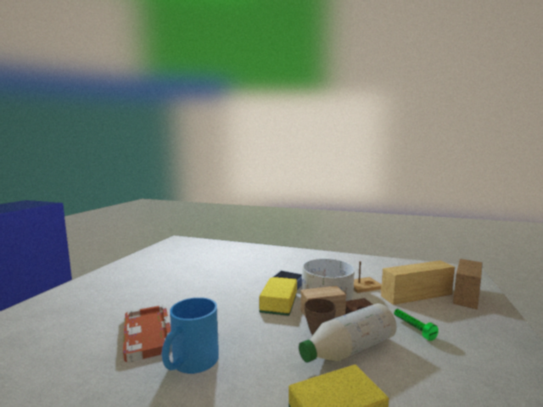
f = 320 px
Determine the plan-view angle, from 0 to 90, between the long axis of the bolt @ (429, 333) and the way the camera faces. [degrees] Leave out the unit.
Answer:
26
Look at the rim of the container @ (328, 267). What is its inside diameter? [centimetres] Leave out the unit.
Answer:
11.3
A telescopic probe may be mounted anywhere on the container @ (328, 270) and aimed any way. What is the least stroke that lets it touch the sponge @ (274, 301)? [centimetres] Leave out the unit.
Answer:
1.5
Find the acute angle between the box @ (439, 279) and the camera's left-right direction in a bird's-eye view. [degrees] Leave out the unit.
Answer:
17
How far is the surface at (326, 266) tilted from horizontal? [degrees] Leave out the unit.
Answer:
89
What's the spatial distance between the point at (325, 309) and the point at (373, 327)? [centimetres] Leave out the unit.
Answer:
10.5
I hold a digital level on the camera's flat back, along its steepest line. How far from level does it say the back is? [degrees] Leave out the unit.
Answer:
80
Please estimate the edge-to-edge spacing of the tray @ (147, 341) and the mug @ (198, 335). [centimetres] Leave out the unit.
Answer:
1.2
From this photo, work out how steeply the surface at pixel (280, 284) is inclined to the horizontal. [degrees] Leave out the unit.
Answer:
0
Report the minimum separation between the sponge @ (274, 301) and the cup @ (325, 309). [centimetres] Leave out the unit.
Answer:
4.8
